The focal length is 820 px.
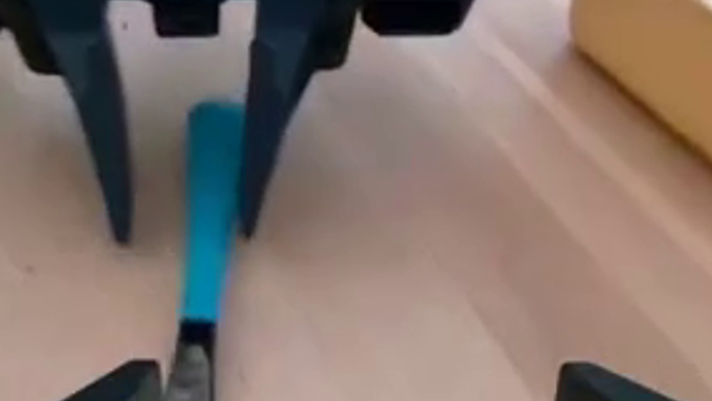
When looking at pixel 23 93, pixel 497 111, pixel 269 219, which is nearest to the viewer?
pixel 269 219

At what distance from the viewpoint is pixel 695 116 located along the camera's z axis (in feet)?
0.967

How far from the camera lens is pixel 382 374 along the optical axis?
0.660 ft

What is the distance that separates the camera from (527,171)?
0.280 meters

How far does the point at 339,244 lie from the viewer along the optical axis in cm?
23.6

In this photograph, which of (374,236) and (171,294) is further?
(374,236)

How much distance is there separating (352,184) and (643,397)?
171mm

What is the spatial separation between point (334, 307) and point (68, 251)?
7.4cm

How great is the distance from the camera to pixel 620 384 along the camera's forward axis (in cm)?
9.8

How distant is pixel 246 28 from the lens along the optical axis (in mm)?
325

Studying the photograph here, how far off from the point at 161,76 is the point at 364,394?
15.0cm

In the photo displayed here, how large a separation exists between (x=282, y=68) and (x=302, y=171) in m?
0.049

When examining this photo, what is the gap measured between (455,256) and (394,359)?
0.149 feet

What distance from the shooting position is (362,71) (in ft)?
1.032

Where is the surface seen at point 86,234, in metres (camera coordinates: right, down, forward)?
(-0.075, 0.009, 0.222)

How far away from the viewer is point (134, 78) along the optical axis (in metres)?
0.286

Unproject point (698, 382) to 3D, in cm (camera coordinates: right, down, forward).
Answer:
(8.9, 4.8, 21.7)

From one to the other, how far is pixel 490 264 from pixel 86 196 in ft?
0.393

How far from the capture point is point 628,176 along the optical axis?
28.7 centimetres

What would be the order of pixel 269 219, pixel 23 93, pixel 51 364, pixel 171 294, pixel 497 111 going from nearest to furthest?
pixel 51 364
pixel 171 294
pixel 269 219
pixel 23 93
pixel 497 111

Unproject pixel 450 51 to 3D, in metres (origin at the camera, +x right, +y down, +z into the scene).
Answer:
(0.037, -0.060, 0.338)

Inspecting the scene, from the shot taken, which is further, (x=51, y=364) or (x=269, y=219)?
(x=269, y=219)

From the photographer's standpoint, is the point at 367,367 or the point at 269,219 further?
the point at 269,219
